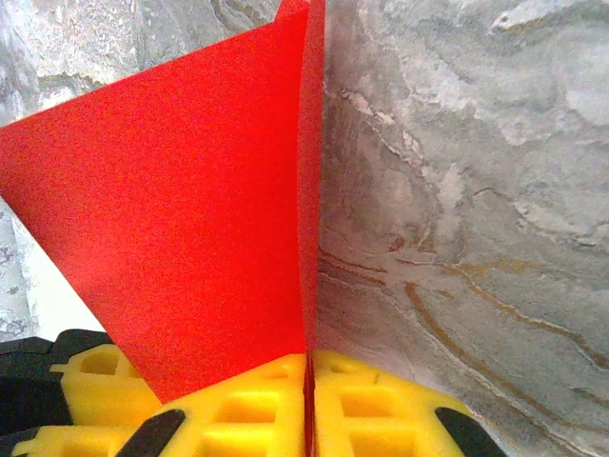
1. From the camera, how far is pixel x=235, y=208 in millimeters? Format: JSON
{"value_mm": 87}
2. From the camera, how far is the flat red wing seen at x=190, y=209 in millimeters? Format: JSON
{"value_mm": 83}
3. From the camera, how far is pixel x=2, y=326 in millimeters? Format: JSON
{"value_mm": 553}
